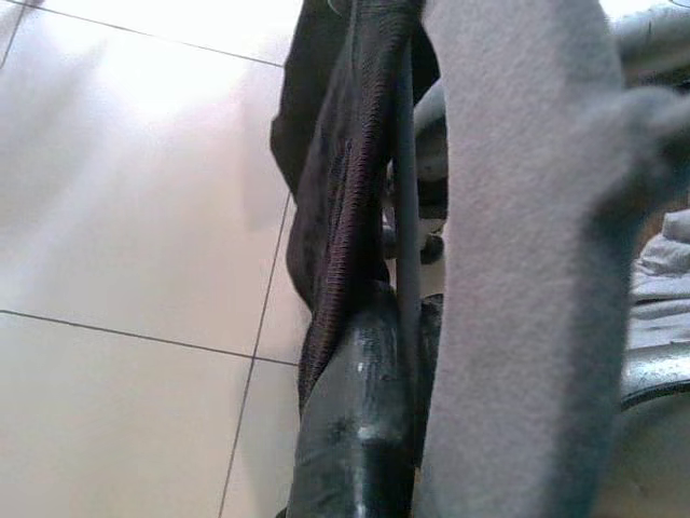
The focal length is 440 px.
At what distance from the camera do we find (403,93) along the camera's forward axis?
0.266ft

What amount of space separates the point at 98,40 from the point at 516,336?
3.264 ft

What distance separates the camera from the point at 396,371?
6.3 cm

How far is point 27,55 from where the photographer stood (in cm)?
79.2

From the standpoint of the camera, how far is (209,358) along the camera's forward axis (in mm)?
747

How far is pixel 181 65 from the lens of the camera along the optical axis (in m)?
0.830

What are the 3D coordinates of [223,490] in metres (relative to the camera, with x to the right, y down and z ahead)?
(-0.200, 0.384, 0.720)

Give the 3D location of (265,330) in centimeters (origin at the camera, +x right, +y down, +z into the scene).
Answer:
(-14.0, 12.7, 77.5)

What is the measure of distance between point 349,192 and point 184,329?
2.406 ft

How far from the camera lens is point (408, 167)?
3.27 inches

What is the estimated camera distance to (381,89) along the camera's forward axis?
0.080 meters

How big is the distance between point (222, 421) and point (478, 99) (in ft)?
2.520

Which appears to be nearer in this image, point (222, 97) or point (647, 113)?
point (647, 113)

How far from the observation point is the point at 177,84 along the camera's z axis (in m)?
0.823

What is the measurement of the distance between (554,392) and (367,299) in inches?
1.33

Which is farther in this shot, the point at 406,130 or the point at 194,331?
the point at 194,331

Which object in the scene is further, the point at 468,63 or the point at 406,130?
the point at 406,130
